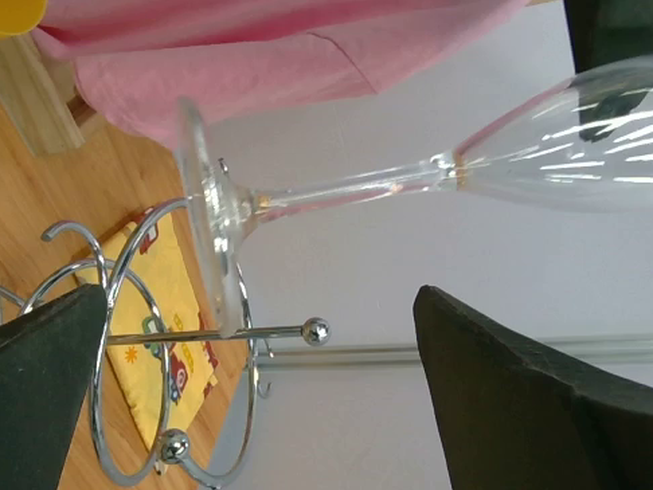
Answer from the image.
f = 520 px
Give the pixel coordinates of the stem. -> (352, 189)
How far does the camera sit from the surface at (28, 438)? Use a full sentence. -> The surface at (28, 438) lies at roughly 101 millimeters from the camera.
